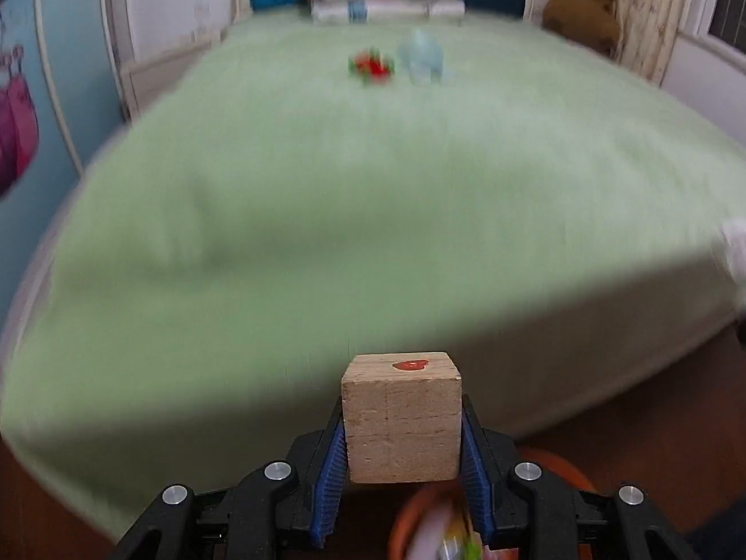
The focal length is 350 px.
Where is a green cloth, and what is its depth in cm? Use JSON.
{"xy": [290, 218], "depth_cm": 19.2}
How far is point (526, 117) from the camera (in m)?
0.305
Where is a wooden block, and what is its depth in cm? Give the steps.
Location: (400, 400)
Edges: (344, 419), (461, 415)
Size in pixels = √((461 - 344)² + (419 - 415)²) = 117 px
Real size ≈ 3.5 cm
Depth = focal length × real size / size in pixels = 350 × 3.5 / 117 = 10.5 cm
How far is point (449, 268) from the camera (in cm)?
18.4
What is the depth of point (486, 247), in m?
0.190
